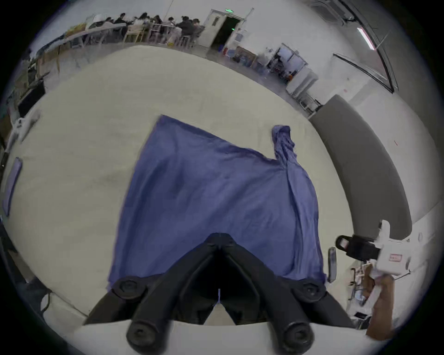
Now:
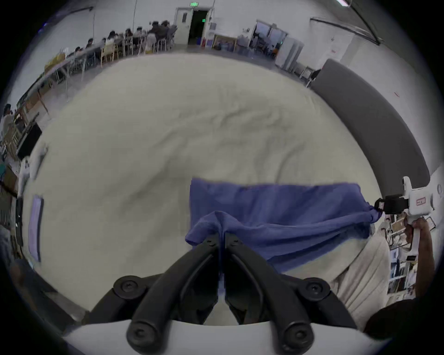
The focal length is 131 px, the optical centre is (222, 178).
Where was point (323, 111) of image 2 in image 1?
[313, 145]
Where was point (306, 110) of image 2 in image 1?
[294, 140]
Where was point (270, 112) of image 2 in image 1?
[249, 134]
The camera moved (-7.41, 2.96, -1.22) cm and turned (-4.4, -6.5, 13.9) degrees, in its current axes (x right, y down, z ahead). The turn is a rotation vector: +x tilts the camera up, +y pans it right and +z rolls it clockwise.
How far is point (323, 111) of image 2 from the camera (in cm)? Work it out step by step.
In image 1: (313, 145)
Lens distortion: too large to triangulate
Depth by eye ≈ 66.9 cm
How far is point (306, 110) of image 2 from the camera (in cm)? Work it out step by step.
In image 1: (294, 140)
Lens distortion: too large to triangulate
Depth by eye ≈ 54.2 cm
